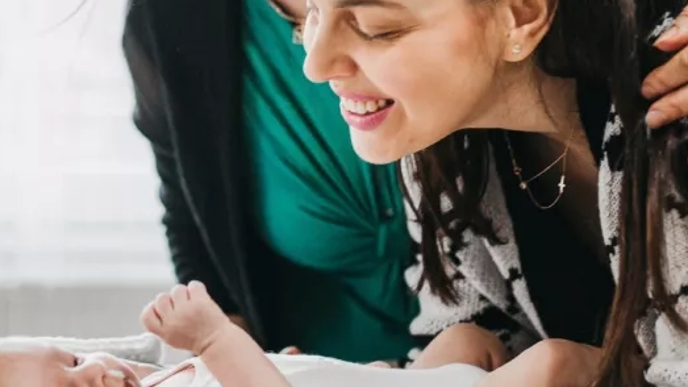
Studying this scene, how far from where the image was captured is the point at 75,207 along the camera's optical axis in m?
2.08

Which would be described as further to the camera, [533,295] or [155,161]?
[155,161]

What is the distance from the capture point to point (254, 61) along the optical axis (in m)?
1.37

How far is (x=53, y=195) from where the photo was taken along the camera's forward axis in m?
2.03

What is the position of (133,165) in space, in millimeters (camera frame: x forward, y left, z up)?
(2120, 345, 47)

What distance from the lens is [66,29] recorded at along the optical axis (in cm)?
205

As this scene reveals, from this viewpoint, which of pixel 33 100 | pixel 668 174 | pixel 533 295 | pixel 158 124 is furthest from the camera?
pixel 33 100

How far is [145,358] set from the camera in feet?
4.35

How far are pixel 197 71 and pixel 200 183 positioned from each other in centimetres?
12

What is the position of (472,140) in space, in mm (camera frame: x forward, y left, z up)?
(1120, -111, 46)

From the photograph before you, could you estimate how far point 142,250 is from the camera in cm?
211

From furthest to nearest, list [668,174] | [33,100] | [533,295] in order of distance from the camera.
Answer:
1. [33,100]
2. [533,295]
3. [668,174]

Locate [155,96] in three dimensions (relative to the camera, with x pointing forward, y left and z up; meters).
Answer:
(1.44, 0.21, 0.11)

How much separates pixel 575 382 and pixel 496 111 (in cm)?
22

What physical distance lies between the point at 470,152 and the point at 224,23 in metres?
0.35

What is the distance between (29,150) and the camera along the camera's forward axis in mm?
2028

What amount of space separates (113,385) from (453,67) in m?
0.39

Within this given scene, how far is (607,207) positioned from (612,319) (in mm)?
83

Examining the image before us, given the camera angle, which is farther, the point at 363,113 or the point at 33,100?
the point at 33,100

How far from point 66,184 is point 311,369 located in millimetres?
1071

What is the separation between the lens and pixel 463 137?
44.0 inches

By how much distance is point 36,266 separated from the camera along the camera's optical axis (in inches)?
79.5

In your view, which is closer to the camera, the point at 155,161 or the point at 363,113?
the point at 363,113
